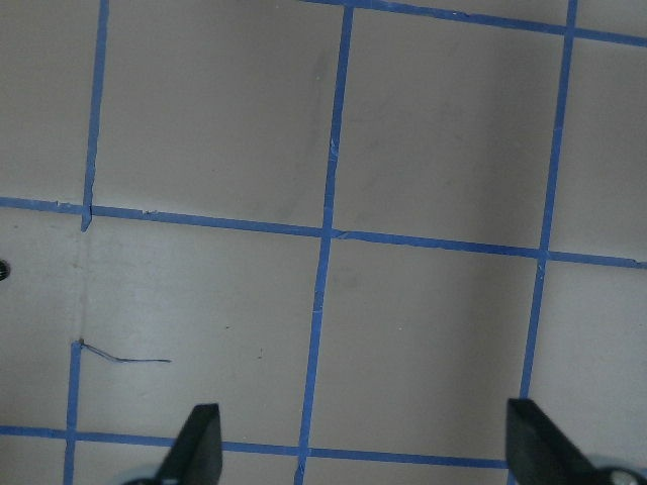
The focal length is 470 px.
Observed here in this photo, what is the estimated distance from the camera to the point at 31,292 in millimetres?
476

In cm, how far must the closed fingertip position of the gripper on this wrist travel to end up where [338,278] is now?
33.8

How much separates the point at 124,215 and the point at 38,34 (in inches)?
7.69

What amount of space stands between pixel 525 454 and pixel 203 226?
0.40m

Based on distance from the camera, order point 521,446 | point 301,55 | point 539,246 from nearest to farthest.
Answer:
1. point 521,446
2. point 301,55
3. point 539,246

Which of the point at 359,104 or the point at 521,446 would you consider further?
the point at 359,104

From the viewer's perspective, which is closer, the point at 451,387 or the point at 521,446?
the point at 521,446

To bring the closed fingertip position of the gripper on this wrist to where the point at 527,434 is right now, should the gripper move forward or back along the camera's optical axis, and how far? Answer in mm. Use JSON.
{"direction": "back", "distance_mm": 29}

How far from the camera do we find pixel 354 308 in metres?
0.50

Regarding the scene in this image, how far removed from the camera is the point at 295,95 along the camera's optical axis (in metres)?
0.48

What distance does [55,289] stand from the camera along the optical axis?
478 mm

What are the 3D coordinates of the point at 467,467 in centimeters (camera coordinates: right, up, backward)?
(15.4, -25.6, -52.2)

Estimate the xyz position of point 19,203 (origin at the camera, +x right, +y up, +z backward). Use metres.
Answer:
(-0.312, 0.036, -0.469)

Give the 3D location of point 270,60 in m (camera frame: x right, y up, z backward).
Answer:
(-0.060, 0.182, -0.475)

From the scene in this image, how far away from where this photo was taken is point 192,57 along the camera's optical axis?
470 mm

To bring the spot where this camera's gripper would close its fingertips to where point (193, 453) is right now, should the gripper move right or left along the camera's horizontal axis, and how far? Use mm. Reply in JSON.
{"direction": "left", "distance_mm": 45}

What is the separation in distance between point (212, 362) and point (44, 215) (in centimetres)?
22.6

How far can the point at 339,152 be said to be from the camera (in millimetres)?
487

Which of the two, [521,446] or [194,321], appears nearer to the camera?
[521,446]

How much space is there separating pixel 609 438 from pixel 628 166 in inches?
12.15

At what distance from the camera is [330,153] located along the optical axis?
48.7 centimetres

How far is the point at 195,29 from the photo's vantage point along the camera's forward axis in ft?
1.54

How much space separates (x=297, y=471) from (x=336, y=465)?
42 millimetres

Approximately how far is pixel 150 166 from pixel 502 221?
1.230 ft

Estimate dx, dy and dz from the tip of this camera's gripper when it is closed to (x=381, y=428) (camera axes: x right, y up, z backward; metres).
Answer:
(0.046, -0.148, -0.352)

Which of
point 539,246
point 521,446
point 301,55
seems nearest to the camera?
point 521,446

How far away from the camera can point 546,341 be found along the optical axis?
51.7 cm
